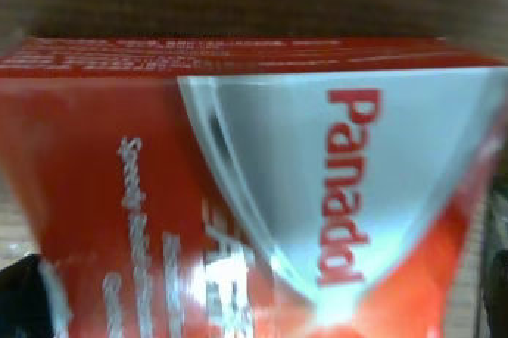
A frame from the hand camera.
- Compute the distance between the fingertips and the red Panadol box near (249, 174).
- 32 mm
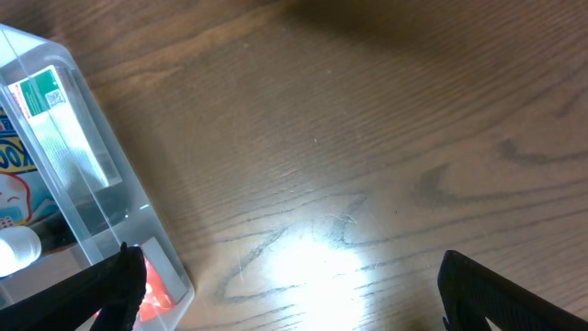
- Compute the distance between the fingertips and the container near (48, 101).
- 295 mm
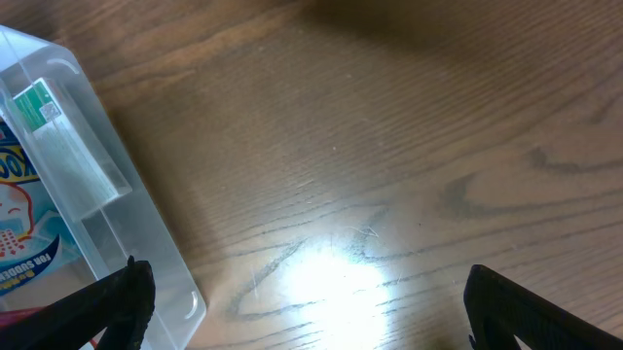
- Compute the distance between the fingertips and the container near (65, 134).
- 282 mm
